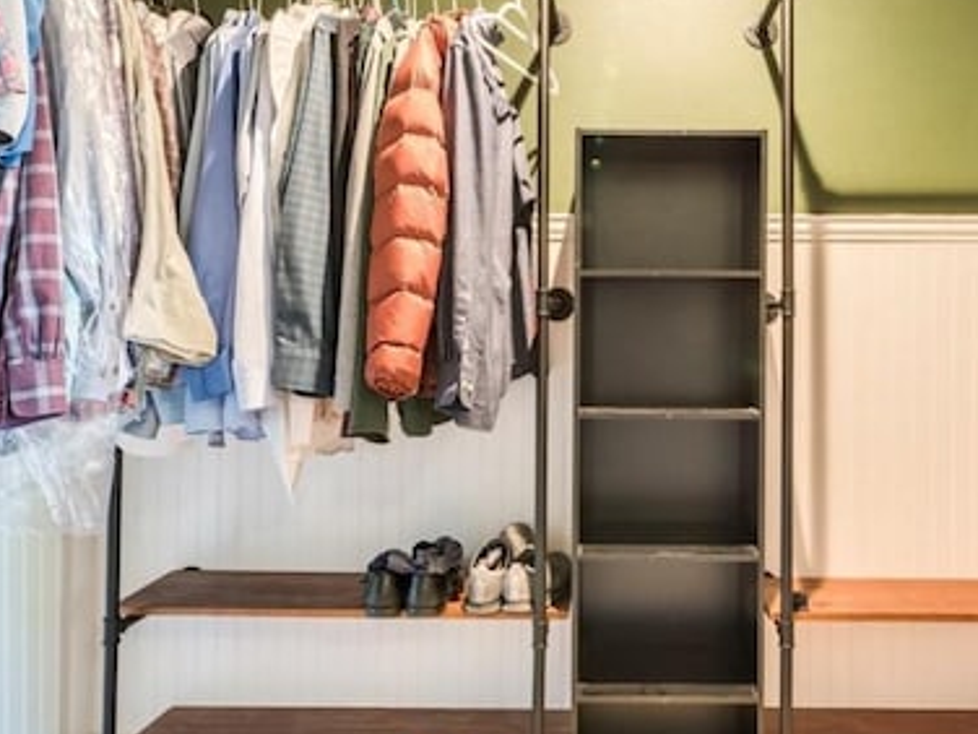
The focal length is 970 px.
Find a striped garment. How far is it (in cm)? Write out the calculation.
Pixel: (27, 282)
Endpoints: (22, 422), (37, 55)
Size in pixels = √((37 − 22)² + (422 − 55)²) = 367 px
Actual size ≈ 57.3 cm
Depth = focal length × actual size ÷ size in pixels = 970 × 57.3 ÷ 367 = 151.4 cm
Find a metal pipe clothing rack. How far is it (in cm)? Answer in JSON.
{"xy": [539, 433], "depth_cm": 215.3}
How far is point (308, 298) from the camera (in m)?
1.988
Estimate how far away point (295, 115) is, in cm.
204.6
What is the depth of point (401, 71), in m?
2.046
